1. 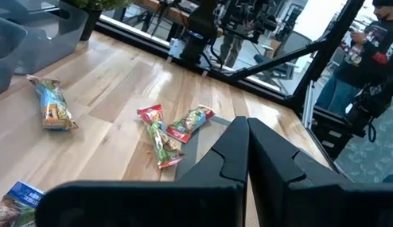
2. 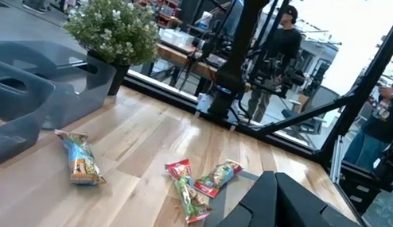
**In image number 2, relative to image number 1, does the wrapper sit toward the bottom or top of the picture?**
Bottom.

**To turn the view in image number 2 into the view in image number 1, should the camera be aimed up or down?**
Down.

